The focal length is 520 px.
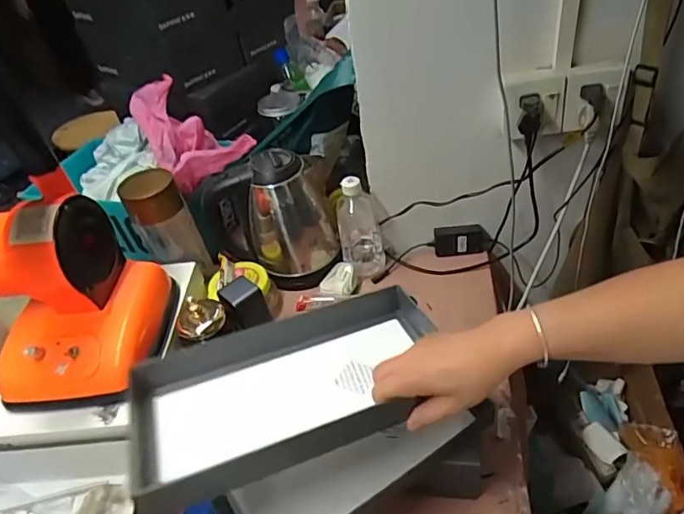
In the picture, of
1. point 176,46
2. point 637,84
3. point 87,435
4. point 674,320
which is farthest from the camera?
point 176,46

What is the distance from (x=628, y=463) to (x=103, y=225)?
94.5 cm

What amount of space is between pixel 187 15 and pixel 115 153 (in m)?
0.29

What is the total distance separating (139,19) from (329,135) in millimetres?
395

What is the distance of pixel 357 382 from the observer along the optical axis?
521mm

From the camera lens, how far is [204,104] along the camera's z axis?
1078 millimetres

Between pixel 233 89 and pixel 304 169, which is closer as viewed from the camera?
pixel 304 169

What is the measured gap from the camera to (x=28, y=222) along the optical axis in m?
0.62

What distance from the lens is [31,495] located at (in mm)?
723

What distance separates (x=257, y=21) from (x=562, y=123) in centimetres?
67.1

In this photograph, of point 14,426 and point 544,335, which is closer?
point 544,335

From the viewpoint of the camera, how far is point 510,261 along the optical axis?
35.67 inches

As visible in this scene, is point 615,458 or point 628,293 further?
point 615,458

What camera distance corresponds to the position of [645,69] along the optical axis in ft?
2.35

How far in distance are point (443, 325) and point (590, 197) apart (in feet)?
1.05

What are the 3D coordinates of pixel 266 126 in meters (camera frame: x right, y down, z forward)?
(-0.163, -0.286, 1.186)

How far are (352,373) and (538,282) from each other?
0.54 metres

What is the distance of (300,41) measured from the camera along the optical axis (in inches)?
45.71

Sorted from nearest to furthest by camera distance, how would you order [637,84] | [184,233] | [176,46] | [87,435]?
[87,435] < [637,84] < [184,233] < [176,46]

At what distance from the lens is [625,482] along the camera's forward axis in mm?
871

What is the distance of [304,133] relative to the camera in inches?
36.35

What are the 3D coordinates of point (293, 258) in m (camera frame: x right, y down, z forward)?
(-0.082, 0.004, 0.911)

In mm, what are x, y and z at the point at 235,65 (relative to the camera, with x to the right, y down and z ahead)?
(-217, -394, 1122)
